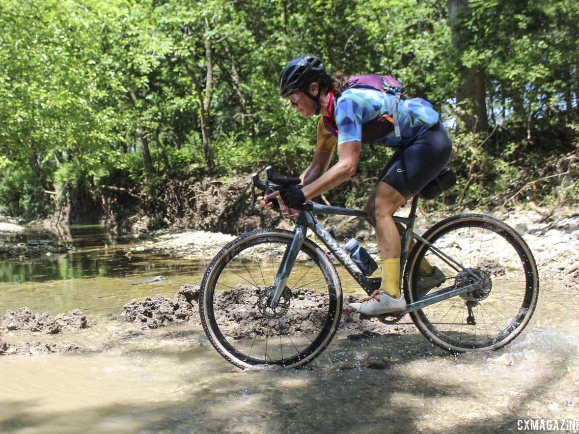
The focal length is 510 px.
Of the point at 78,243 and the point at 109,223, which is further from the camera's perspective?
the point at 109,223

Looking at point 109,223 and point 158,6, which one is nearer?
point 158,6

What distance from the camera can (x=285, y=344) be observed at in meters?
4.12

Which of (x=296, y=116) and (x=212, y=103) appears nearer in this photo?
(x=296, y=116)

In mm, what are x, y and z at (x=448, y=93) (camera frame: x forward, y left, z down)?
(12891, -4038, -3146)

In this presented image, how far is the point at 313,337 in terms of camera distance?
4.29m

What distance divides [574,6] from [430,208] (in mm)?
5313

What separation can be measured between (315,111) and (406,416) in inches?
84.5

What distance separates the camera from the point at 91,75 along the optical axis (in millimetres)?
17588

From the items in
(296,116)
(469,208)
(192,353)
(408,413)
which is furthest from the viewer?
(296,116)

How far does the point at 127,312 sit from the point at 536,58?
10046mm

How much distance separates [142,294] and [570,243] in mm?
6267

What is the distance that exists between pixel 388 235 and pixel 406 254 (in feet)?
1.03

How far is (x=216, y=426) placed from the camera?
2529 mm

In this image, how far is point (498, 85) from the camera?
1285 centimetres

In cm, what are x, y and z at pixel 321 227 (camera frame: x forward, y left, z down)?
(372, -23, 7)

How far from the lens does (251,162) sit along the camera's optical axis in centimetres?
1797

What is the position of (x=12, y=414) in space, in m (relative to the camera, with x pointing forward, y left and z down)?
(2.72, 1.49, 1.07)

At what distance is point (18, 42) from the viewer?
45.3 ft

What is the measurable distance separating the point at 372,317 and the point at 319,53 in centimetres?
1343

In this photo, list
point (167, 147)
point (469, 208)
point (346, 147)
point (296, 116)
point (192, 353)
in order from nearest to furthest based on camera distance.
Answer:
point (346, 147), point (192, 353), point (469, 208), point (296, 116), point (167, 147)

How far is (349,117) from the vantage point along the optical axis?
11.0ft

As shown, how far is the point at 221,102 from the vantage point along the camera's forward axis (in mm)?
23664
